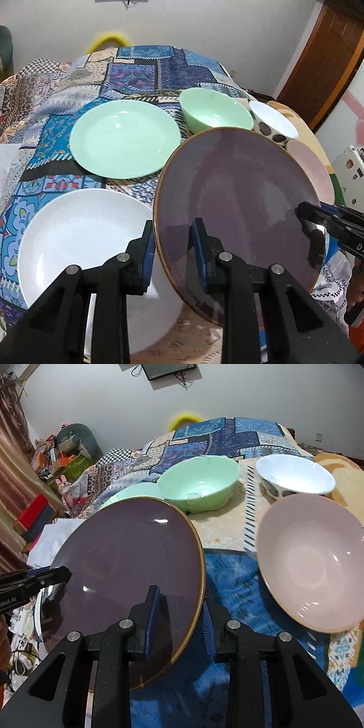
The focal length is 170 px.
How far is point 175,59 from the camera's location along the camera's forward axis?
597 mm

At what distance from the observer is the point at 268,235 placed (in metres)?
0.14

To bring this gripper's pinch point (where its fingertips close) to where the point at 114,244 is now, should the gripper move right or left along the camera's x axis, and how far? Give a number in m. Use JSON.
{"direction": "left", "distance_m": 0.072}

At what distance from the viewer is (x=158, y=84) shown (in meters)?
0.53

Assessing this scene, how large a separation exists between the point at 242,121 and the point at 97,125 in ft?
0.90

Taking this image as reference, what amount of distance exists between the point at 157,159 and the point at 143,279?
0.649 feet

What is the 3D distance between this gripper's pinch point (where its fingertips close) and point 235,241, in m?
0.05

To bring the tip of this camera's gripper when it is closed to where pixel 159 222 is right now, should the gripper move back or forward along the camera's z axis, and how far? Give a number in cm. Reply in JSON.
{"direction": "back", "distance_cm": 1.8}

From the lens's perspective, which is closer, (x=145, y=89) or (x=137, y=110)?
(x=137, y=110)

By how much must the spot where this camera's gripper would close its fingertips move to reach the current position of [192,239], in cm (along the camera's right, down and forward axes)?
(1.2, 0.7, -1.2)

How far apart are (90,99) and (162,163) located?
0.38 metres

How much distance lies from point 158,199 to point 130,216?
0.300ft

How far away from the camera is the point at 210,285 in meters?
0.07

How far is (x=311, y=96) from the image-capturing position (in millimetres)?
1442

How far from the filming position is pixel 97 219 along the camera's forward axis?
18.4 centimetres

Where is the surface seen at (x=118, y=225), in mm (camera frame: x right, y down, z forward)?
(-75, 52, 190)

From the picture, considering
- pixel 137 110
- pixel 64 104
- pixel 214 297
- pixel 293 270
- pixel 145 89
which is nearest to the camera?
pixel 214 297

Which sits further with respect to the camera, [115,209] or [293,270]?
[115,209]

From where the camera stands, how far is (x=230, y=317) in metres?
0.04

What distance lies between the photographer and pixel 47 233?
0.15m

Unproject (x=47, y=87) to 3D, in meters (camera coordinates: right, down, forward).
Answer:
(-0.593, -0.422, 0.497)

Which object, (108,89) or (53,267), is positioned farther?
(108,89)

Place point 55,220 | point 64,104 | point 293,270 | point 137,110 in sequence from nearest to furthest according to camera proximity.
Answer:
point 293,270 → point 55,220 → point 137,110 → point 64,104

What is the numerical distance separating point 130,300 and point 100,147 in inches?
8.67

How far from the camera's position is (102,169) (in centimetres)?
21.7

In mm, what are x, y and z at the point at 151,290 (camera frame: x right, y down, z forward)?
(-31, 114, 153)

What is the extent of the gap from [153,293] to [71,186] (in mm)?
172
